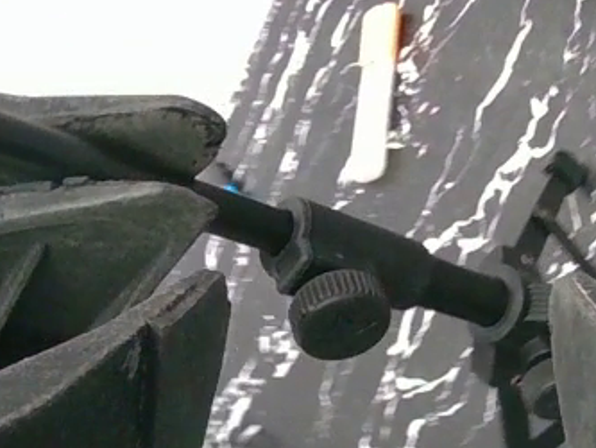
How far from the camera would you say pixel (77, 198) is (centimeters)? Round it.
Approx. 15 centimeters.

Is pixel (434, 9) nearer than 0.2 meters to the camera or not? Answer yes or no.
No.

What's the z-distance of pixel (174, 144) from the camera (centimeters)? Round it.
Approx. 16 centimeters.

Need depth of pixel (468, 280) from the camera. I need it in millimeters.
Approx. 201 millimeters.

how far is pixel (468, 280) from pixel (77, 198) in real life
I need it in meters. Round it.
Approx. 0.10 meters.

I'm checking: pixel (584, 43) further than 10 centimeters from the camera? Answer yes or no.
Yes.

